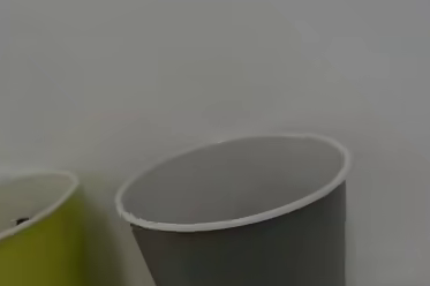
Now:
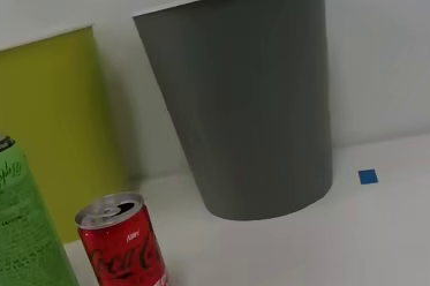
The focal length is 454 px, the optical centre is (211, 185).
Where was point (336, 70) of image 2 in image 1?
[346, 228]
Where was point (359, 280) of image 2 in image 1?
out of view
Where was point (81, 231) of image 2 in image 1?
out of view
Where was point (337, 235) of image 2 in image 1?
out of view
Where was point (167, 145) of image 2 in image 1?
out of view
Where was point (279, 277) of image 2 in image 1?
out of view
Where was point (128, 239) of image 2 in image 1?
out of view
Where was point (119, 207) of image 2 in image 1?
out of view
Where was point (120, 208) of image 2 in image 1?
out of view
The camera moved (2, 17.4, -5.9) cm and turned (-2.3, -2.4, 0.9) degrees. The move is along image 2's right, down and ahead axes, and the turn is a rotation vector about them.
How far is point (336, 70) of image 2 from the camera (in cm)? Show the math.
Same point in image 1: (346, 228)
Lens distortion: small
Corrected for the turn = (346, 228) rotated by (2.3, 2.4, -0.9) degrees = (367, 208)
Parallax in y = 208 - 70 = 138 px
Pixels from centre = 208 - 185 = 23 px
Depth = (focal length · move down - pixels from centre · move ahead) / parallax = (454 · 17.4 - 23 · (-5.9)) / 138 = (7899.6 - (-135.7)) / 138 = 8035.3 / 138 = 58.2 cm
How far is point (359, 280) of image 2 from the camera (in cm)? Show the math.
Same point in image 1: out of view, so can't triangulate
Depth by eye ≈ 35.8 cm
